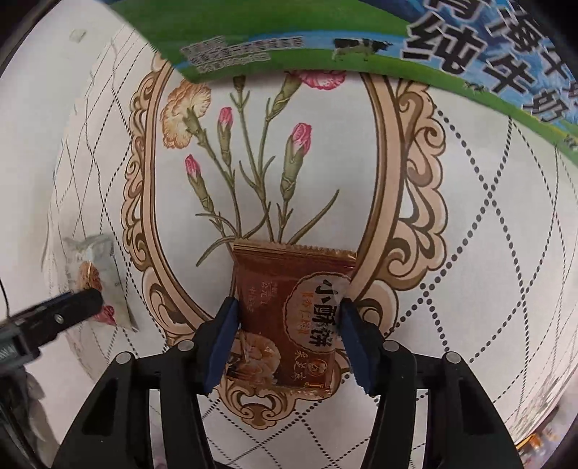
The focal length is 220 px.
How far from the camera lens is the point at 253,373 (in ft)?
0.368

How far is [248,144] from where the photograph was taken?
119 millimetres

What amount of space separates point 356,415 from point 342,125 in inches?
7.63

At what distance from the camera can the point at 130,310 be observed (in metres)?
0.160

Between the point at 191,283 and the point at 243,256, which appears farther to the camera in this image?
the point at 191,283

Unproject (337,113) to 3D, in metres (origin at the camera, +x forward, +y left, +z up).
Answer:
(0.104, -0.027, 0.071)

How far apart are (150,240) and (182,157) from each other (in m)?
0.065

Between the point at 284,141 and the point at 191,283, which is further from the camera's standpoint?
the point at 191,283

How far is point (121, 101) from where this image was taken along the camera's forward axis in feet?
0.462

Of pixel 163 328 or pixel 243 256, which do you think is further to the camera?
pixel 163 328

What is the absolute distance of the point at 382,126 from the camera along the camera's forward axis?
9.9 centimetres

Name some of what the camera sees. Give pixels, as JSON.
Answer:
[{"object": "cranberry oat cookie packet", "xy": [94, 274]}, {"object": "milk carton", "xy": [325, 33]}]

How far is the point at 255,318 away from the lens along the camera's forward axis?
104 millimetres

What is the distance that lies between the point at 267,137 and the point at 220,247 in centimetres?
7.1

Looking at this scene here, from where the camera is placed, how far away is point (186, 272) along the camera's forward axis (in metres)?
0.138

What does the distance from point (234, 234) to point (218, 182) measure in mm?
33

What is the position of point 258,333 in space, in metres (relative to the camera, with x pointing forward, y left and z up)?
(0.105, 0.015, -0.045)

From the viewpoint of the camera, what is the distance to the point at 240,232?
127mm
